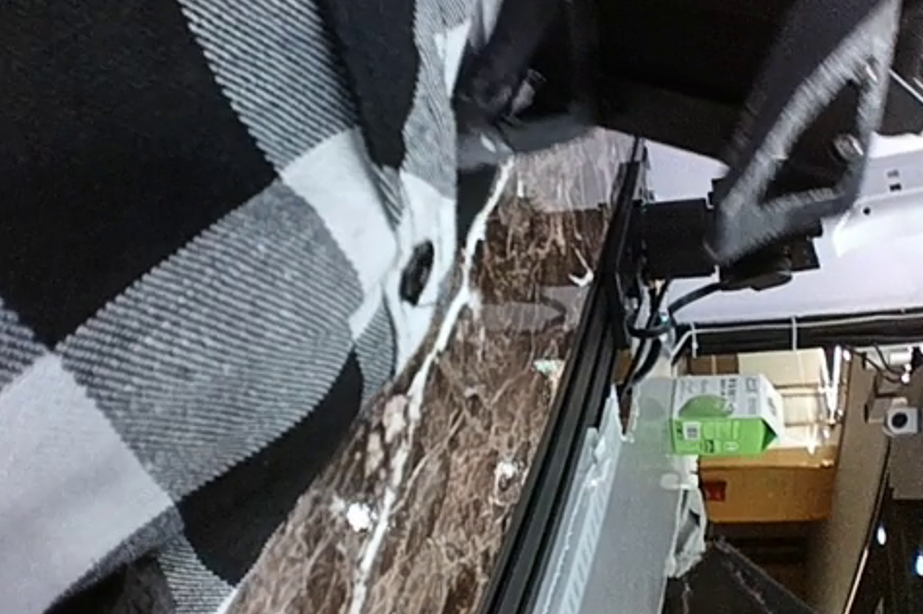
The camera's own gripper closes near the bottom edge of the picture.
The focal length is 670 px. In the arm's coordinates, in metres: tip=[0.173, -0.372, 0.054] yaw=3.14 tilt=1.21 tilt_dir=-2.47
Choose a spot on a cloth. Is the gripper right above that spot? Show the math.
Cloth: at (39, 287)
Going straight down, the gripper lands at: (210, 553)
Gap right in the picture ≈ -0.052 m
Gap up in the picture ≈ 0.043 m
Picture right, in the arm's axes = (cos(yaw), sin(yaw)) = (cos(3.14), sin(3.14)) = (-1.000, 0.002)
Picture up, in the arm's axes = (-sin(yaw), cos(yaw)) = (-0.002, -1.000)
Move = gap right × picture right + gap up × picture up = -0.052 × (-1.000, 0.002) + 0.043 × (-0.002, -1.000) = (0.052, -0.043) m
Goal = tip + move = (0.173, -0.372) + (0.052, -0.043) = (0.225, -0.415) m
Distance to move = √(0.052² + (-0.043)²) = 0.067 m
Lined up (within 0.02 m)? 0.067 ≥ 0.02, so no
